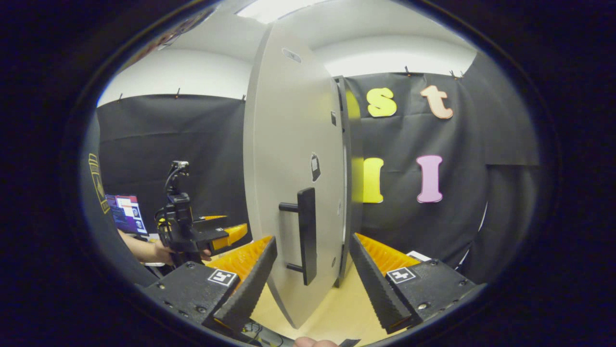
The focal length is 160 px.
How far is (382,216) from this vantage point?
83.7 centimetres

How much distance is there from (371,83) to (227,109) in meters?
1.178

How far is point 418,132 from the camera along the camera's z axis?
0.667 m

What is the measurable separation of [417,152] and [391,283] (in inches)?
35.35

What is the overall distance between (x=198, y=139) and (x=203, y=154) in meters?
0.158

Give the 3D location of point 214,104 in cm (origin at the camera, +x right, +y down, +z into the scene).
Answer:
(-78.4, -81.8, 102.5)

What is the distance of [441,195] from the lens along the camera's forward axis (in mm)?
636

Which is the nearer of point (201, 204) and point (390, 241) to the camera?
point (390, 241)

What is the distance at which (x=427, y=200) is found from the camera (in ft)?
2.260

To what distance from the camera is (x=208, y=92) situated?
0.974 meters

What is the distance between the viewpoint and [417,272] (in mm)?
64

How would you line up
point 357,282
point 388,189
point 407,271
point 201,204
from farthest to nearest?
point 201,204 → point 388,189 → point 357,282 → point 407,271

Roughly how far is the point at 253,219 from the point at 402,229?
913 millimetres

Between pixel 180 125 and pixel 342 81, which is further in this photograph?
pixel 180 125

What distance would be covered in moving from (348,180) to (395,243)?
0.685 metres

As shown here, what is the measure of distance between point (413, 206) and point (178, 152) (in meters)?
1.688

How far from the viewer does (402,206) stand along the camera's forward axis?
77.6 cm

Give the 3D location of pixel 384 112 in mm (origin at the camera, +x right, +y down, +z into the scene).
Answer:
(467, -506, 753)

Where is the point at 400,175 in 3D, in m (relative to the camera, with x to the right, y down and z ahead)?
(0.531, -0.081, 0.771)

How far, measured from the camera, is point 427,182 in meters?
0.681

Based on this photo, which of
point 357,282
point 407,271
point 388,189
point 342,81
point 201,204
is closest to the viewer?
point 407,271

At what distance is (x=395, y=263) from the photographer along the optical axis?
0.275 feet

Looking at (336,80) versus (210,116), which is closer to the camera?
(336,80)
